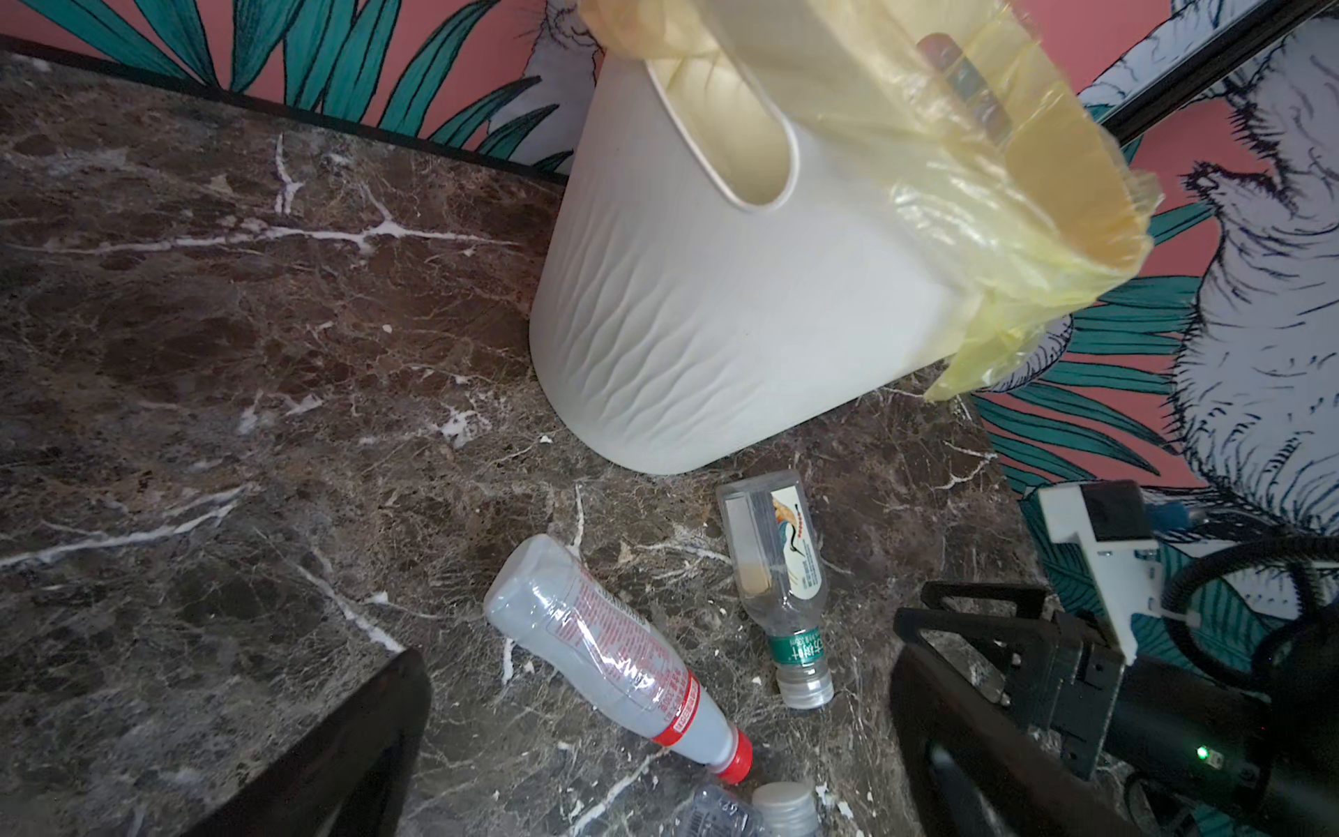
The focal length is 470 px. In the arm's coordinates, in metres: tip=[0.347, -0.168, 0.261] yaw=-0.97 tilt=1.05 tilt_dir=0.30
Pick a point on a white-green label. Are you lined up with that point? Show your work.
White-green label: pixel (797, 538)
Spot straight below the gripper: (470, 681)
Gap right in the picture ≈ 0.210 m
Gap up in the picture ≈ 0.087 m
Picture right, in the arm's axes = (cos(yaw), sin(yaw)) = (cos(-0.97), sin(-0.97)) = (0.565, -0.825)
Picture up, in the arm's axes = (-sin(yaw), cos(yaw)) = (0.825, 0.565)
Move = gap right · picture right + gap up · picture up = 0.210 · (0.565, -0.825) + 0.087 · (0.825, 0.565) = (0.190, -0.124) m
Target = tip + move = (0.347, -0.168) + (0.190, -0.124) = (0.537, -0.292) m
Distance to move = √(0.190² + (-0.124)²) = 0.227 m
Lined up (within 0.02 m)? 0.227 ≥ 0.02, so no
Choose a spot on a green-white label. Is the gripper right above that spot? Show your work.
Green-white label: pixel (797, 649)
Spot straight below the gripper: (470, 681)
Gap right in the picture ≈ 0.222 m
Gap up in the picture ≈ 0.019 m
Picture right, in the arm's axes = (cos(yaw), sin(yaw)) = (cos(-0.97), sin(-0.97)) = (0.565, -0.825)
Picture up, in the arm's axes = (-sin(yaw), cos(yaw)) = (0.825, 0.565)
Move = gap right · picture right + gap up · picture up = 0.222 · (0.565, -0.825) + 0.019 · (0.825, 0.565) = (0.141, -0.172) m
Target = tip + move = (0.347, -0.168) + (0.141, -0.172) = (0.488, -0.340) m
Distance to move = √(0.141² + (-0.172)²) = 0.222 m
Lined up (within 0.02 m)? 0.222 ≥ 0.02, so no
